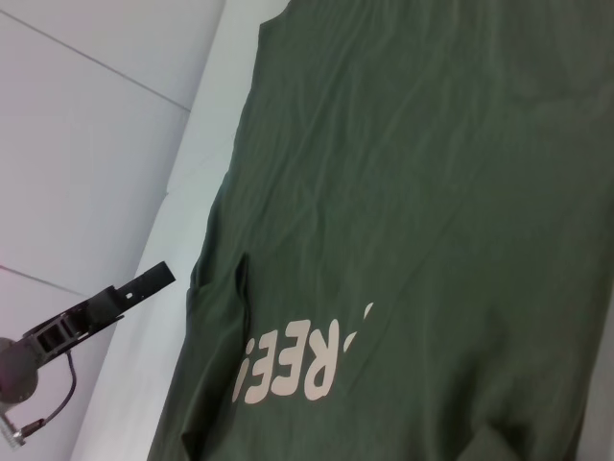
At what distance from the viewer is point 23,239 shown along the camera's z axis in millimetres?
921

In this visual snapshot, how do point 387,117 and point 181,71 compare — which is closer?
point 387,117

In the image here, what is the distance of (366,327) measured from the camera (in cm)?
33.9

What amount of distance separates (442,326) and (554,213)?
7.4 centimetres

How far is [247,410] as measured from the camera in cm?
43.0

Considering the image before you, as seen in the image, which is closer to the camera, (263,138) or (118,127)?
(263,138)

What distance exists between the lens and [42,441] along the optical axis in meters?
0.881

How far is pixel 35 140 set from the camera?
95.6 centimetres

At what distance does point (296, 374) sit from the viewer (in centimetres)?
39.0

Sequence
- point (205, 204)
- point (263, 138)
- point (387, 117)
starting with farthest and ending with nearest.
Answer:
point (205, 204), point (263, 138), point (387, 117)

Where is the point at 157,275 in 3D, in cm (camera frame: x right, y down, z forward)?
(-12.7, 3.4, 47.8)

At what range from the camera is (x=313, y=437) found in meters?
0.344

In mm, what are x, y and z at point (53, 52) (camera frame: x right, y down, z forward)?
(-440, -308, 997)

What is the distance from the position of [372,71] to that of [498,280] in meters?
0.258

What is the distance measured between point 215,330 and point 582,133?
360 millimetres

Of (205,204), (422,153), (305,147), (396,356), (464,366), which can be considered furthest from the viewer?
(205,204)

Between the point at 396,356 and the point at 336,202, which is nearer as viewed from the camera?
the point at 396,356

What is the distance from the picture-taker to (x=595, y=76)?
0.267 metres

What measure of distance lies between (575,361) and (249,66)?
70.9 cm

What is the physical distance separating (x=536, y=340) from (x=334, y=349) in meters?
0.151

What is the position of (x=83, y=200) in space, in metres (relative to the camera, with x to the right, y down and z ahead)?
(-0.383, -0.056, 0.982)

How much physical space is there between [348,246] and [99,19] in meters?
0.868

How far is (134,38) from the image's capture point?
3.559ft
